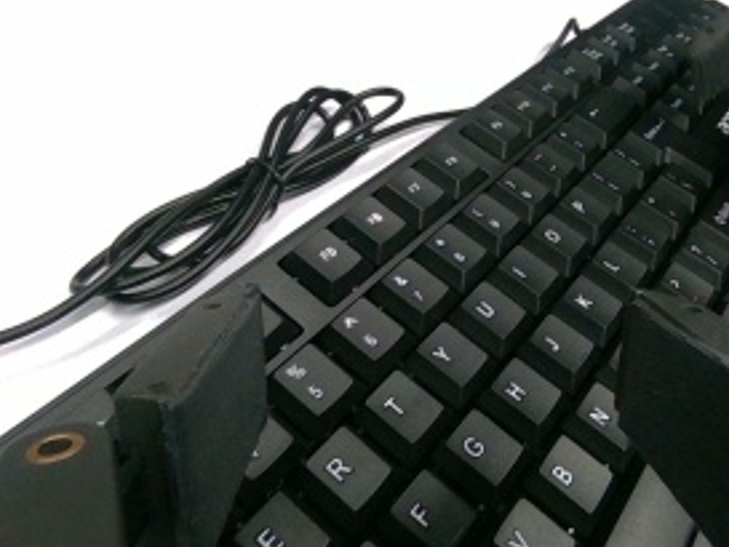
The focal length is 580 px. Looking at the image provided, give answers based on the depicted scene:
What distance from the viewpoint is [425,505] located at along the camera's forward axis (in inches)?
4.58

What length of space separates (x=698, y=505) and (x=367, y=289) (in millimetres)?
93

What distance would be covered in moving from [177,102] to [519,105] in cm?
12.6

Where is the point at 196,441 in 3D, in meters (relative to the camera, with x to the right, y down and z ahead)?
(-0.020, 0.021, 0.071)

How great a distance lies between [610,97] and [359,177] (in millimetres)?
106

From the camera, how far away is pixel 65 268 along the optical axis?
0.166m

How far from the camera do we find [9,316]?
6.06 inches

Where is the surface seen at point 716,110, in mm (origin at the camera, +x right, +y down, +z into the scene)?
(150, -69, 240)

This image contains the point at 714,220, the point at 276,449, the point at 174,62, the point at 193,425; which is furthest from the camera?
the point at 174,62

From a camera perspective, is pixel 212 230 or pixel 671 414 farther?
pixel 212 230

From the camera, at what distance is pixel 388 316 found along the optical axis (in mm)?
148

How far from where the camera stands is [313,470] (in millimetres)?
117

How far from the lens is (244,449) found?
0.288ft

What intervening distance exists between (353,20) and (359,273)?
170mm

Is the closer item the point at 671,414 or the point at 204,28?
the point at 671,414

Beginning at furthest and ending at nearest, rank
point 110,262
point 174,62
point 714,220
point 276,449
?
1. point 174,62
2. point 714,220
3. point 110,262
4. point 276,449

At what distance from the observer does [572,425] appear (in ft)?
0.436

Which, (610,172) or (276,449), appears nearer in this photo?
(276,449)

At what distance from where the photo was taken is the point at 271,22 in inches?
10.40

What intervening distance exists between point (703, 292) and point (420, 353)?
93mm

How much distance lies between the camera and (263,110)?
223mm

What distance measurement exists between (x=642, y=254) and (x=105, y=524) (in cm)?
16.5

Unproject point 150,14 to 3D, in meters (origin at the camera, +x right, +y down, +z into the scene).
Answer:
(-0.092, -0.111, 0.256)
